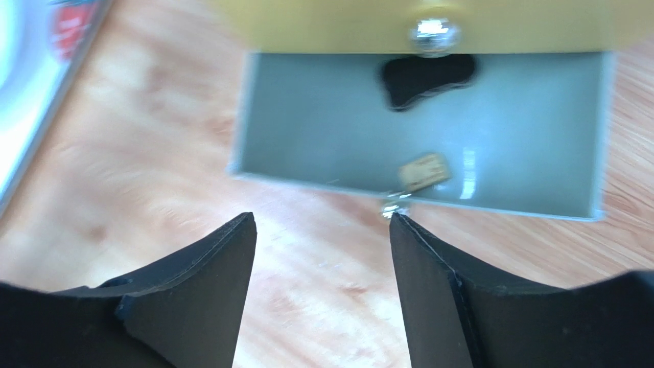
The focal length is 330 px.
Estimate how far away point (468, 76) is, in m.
0.245
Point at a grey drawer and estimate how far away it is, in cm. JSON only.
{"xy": [499, 139], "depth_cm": 24.1}
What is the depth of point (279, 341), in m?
0.298
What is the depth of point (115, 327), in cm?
5.2
